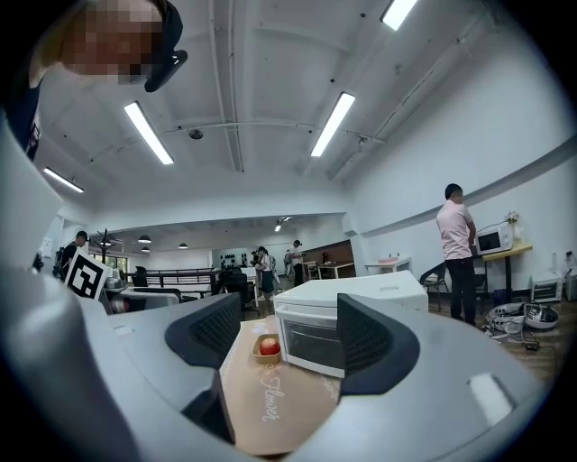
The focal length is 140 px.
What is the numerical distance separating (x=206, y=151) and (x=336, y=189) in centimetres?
339.5

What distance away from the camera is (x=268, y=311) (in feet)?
8.88

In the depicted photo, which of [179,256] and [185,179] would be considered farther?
[179,256]

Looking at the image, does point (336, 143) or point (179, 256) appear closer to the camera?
point (336, 143)

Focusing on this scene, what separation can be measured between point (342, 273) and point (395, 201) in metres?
2.97

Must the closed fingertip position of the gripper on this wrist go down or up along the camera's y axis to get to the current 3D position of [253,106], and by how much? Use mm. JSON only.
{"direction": "up", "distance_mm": 2011}

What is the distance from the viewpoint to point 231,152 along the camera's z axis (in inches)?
98.25

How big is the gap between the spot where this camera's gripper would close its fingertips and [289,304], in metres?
0.32

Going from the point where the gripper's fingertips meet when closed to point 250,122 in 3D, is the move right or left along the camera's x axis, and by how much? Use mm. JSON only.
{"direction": "left", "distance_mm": 524}

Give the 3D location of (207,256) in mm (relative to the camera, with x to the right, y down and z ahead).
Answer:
(-2880, 1024, 4416)

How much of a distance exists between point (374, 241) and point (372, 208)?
0.80 meters

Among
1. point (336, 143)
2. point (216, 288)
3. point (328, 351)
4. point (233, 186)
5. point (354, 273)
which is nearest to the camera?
point (328, 351)

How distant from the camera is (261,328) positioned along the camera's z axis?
67.1cm

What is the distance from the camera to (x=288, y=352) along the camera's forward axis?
1.210ft

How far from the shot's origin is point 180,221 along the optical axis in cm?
258.2

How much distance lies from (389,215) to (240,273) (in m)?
3.19

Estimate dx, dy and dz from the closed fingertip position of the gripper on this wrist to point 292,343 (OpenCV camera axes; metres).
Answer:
(0.022, 0.333, 0.270)

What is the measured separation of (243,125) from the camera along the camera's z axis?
1964mm

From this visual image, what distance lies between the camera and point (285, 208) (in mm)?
3165

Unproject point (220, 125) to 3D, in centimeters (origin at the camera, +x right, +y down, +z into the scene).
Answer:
(-93.2, -140.8, 149.8)

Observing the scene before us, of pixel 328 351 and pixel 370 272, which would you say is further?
pixel 370 272

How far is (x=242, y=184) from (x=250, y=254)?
2.58 metres

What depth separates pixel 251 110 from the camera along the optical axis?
5.813 feet

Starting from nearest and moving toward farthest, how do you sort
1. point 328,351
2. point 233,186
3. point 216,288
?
1. point 328,351
2. point 216,288
3. point 233,186

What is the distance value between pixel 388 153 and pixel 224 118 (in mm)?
3104

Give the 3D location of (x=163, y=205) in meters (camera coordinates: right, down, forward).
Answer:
(-2.983, -0.549, 2.565)

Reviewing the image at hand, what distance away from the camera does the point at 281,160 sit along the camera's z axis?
10.149 feet
